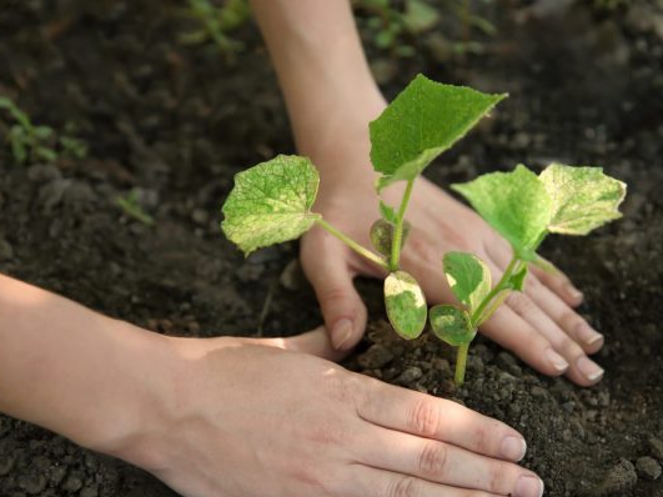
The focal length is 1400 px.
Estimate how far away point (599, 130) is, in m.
0.91
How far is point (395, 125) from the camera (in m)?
0.63
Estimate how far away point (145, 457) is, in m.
0.69
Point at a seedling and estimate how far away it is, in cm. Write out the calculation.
Pixel: (401, 161)
Endpoints: (229, 199), (614, 217)
Size in pixels = √((614 − 229)² + (217 − 199)²) = 385 px
True size ≈ 17.5 cm
Distance from the camera = focal length × true size / size in pixels = 1400 × 17.5 / 385 = 63.6 cm
